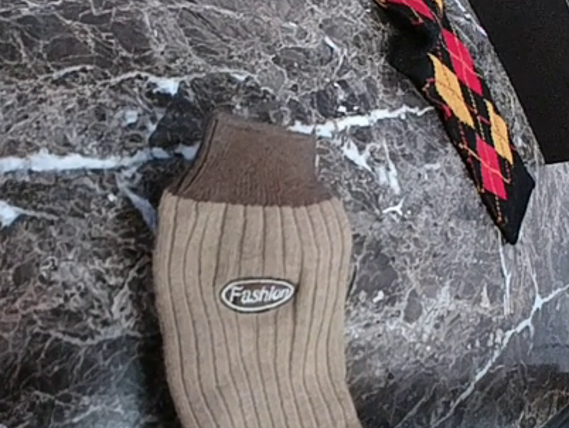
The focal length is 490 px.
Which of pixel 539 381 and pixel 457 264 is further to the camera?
pixel 539 381

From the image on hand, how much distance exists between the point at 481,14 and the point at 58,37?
328 mm

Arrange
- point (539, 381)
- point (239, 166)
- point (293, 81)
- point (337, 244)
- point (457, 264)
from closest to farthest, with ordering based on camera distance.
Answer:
point (239, 166), point (337, 244), point (293, 81), point (457, 264), point (539, 381)

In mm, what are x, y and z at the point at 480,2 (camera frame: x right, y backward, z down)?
(155, -342, -170)

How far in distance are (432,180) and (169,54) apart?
6.46 inches

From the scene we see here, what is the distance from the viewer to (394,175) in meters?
0.242

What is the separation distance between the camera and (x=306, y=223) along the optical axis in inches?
6.49

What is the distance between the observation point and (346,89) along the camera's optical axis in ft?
0.743

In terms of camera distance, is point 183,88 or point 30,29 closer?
point 30,29

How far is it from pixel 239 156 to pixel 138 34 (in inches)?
2.30

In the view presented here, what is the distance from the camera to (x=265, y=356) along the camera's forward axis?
154 millimetres

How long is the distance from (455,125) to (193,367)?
0.217 meters

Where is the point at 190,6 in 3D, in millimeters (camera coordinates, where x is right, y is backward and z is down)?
(-35, -173, -80)

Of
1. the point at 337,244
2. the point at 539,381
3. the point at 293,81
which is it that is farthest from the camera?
the point at 539,381

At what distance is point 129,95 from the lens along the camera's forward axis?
0.501 ft

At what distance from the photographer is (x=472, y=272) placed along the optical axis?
28.6 centimetres

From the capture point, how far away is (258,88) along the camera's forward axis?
0.190 m

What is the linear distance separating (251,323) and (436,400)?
0.493ft

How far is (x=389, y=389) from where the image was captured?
0.724 feet

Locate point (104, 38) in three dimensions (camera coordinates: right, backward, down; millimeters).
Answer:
(-60, -149, -60)

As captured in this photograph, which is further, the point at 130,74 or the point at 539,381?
the point at 539,381

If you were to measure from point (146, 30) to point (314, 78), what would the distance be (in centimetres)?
8.2

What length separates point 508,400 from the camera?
0.310m
